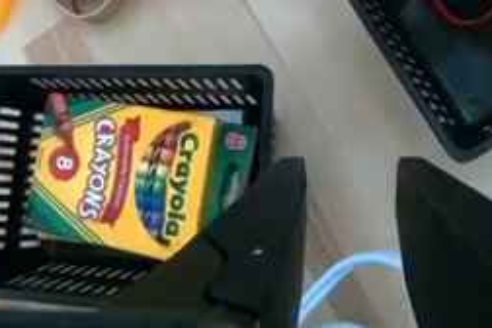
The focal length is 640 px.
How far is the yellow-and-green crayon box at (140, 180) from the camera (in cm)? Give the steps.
Physical size ≈ 6.9 cm
Opposite edges: (127, 251), (154, 111)
Size in the image = √((154 − 127)² + (251 − 111)²) = 143 px
Depth = focal length × physical size / size in the image = 640 × 6.9 / 143 = 30.9 cm
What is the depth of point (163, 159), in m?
0.311
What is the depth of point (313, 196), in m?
0.324
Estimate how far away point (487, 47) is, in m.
0.313
